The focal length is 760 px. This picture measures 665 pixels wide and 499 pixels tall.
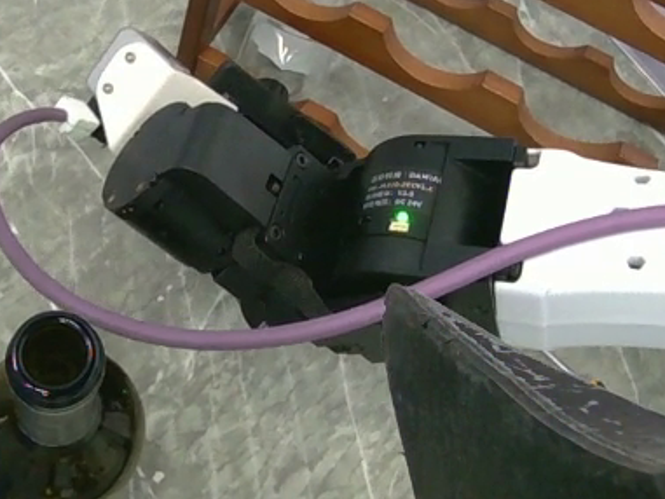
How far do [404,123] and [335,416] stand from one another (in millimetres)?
265

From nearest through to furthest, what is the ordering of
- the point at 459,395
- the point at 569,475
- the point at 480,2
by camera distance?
the point at 569,475
the point at 459,395
the point at 480,2

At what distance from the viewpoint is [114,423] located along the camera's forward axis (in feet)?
0.96

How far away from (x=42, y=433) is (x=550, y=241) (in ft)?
0.59

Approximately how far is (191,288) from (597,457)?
47.8cm

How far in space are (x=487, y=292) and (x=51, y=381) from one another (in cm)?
15.2

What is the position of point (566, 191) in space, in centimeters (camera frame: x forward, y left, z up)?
(28.1, -8.0, 2.1)

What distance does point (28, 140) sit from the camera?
54.4cm

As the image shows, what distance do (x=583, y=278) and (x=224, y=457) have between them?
30.6 centimetres

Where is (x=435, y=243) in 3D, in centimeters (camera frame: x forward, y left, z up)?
(28.3, -3.6, 0.3)

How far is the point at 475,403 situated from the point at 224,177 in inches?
7.58

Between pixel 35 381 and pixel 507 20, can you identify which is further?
pixel 507 20

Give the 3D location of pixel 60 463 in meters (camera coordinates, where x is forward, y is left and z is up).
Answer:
(0.280, 0.104, -0.083)

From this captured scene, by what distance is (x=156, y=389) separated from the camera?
0.50m

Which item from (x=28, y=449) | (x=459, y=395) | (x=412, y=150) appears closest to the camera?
(x=459, y=395)

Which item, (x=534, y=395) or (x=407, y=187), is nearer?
(x=534, y=395)

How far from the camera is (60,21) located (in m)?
0.60

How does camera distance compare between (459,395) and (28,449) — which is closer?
(459,395)

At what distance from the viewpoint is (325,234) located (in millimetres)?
318

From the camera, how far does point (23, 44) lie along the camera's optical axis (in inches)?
22.69

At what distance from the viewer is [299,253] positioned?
306 millimetres

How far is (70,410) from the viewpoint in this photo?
0.704 feet

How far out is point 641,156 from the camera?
0.58 m
